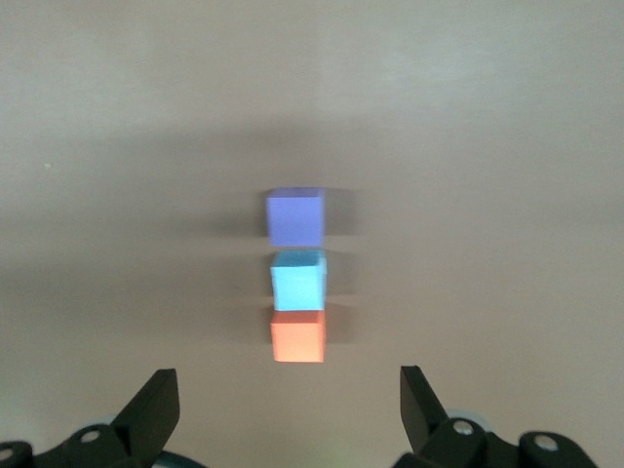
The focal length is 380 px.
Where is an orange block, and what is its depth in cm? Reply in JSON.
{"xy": [297, 331], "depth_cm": 49.6}
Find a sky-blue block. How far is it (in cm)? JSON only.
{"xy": [297, 270], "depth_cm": 47.2}
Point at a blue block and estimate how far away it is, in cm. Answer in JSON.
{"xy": [295, 209], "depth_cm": 43.9}
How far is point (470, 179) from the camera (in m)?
0.467
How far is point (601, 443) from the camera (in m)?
0.585
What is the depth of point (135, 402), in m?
0.120
